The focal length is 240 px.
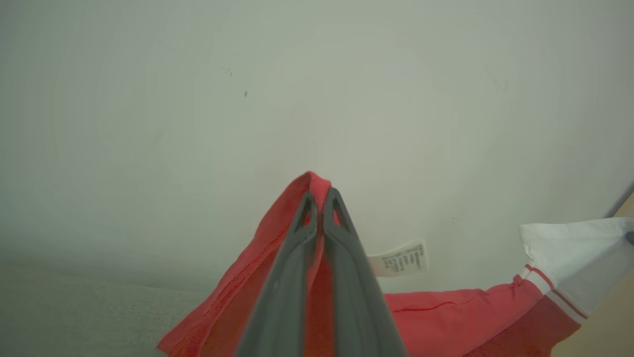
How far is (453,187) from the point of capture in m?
0.584

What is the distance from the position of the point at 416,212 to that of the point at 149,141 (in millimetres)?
563

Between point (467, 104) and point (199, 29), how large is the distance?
19.87 inches

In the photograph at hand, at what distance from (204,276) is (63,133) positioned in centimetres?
32.9

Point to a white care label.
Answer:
(398, 257)

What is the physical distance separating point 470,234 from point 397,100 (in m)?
0.474

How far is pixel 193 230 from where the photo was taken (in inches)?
17.15

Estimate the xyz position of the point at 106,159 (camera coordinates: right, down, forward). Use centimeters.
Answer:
(-31.6, -4.4, 34.9)

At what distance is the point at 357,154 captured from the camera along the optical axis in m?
0.473

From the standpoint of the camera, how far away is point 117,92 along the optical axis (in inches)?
12.65

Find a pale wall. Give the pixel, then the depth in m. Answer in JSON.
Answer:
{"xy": [317, 89], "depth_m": 0.400}

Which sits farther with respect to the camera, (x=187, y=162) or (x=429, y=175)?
(x=429, y=175)

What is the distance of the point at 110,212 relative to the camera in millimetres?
379

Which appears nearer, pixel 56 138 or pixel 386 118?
pixel 56 138

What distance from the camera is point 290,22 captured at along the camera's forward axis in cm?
34.8

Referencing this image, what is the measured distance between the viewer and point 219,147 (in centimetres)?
39.3

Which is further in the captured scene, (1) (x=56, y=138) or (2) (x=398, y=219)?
(2) (x=398, y=219)

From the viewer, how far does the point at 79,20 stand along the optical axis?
27.7 cm

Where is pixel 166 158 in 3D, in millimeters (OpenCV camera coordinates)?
(-238, -49, 375)
